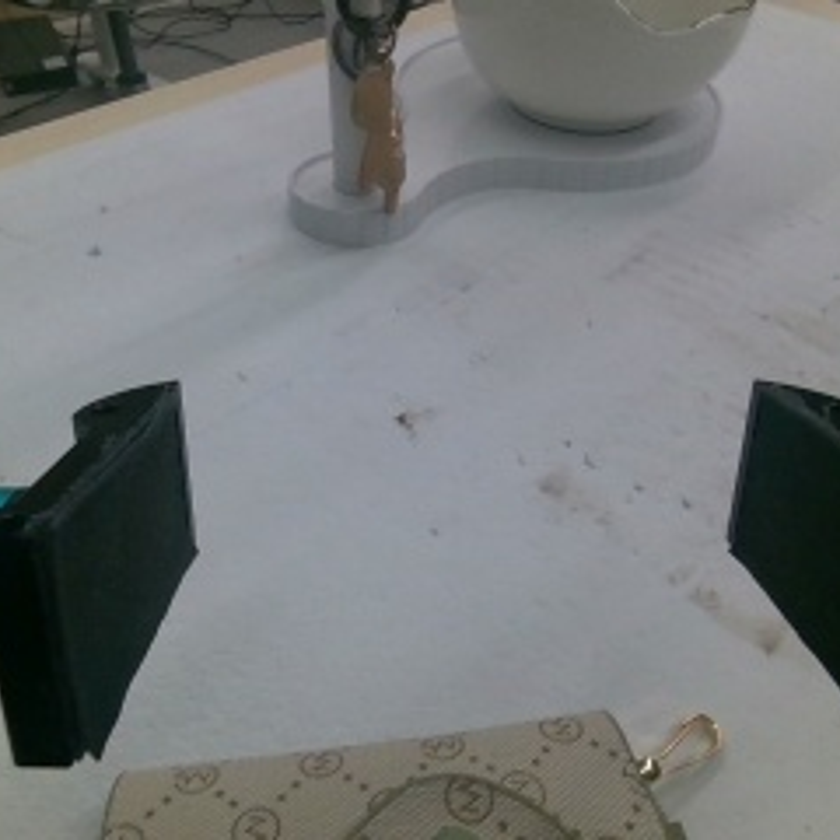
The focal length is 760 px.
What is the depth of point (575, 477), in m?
0.228
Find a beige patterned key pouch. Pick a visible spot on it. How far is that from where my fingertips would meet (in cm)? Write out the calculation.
Where the fingertips would meet: at (460, 470), depth: about 11.4 cm
Beige patterned key pouch: at (537, 778), depth: about 14.1 cm
Ahead = object depth - fingertip depth = 14.1 - 11.4 = 2.7 cm
Right of the fingertips: about 1.7 cm
Down from the fingertips: about 5.9 cm
Distance = sqrt(ahead^2 + right^2 + down^2) = sqrt(2.7^2 + 1.7^2 + 5.9^2) = 6.7 cm
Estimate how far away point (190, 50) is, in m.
2.009
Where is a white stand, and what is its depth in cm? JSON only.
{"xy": [481, 148], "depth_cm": 34.6}
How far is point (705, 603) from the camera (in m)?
0.199
